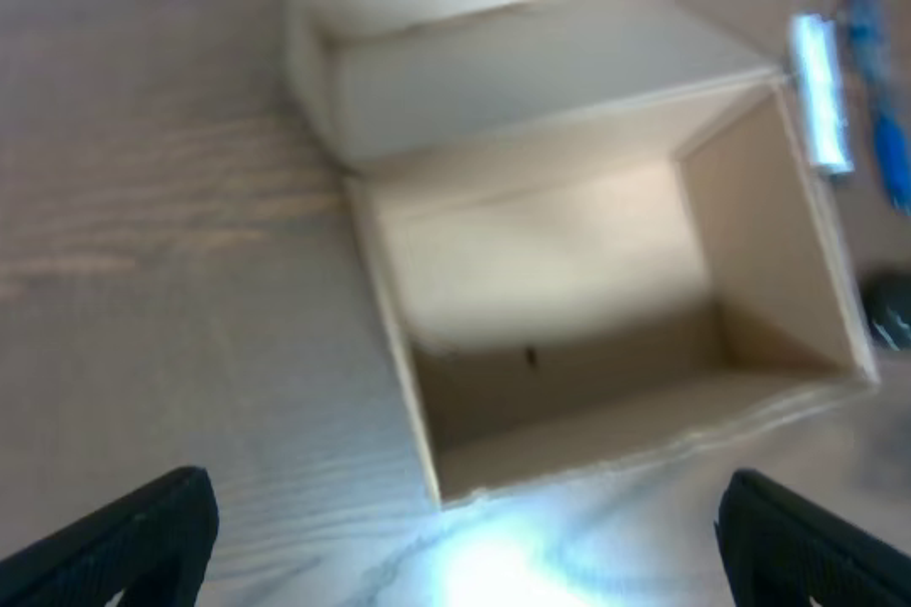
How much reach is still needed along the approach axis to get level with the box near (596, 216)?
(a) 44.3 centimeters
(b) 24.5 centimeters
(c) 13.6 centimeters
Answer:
b
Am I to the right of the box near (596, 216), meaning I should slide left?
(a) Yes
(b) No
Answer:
b
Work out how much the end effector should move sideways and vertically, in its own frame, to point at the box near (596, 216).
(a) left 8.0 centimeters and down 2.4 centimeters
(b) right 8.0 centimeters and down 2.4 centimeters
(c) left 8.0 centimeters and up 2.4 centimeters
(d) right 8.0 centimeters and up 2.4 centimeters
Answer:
b
